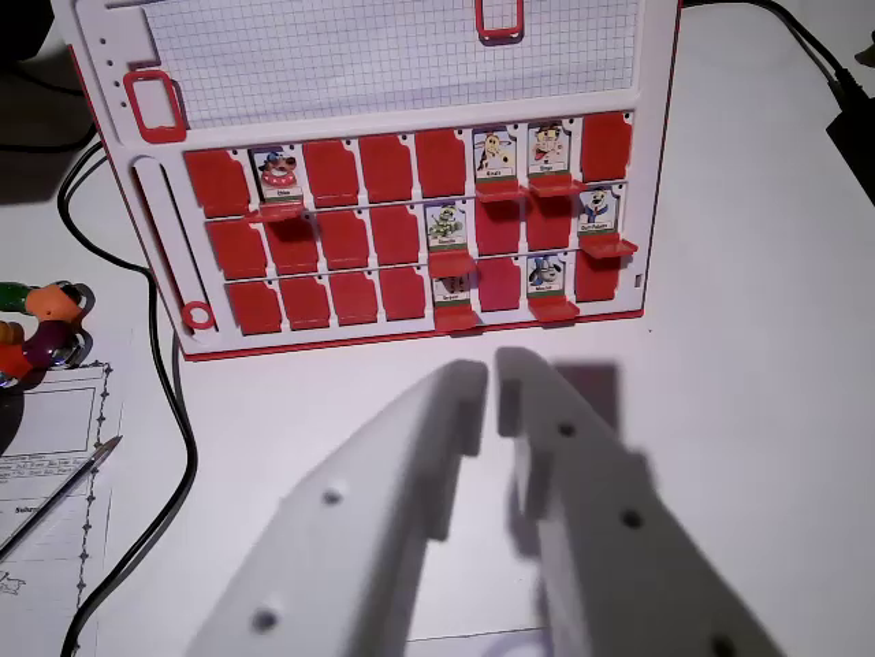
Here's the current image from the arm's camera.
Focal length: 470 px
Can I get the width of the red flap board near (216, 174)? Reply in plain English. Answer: Approximately 0.030m.
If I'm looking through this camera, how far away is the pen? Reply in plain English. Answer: Close to 0.304m.
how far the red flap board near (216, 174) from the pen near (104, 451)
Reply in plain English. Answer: Looks like 0.192m.
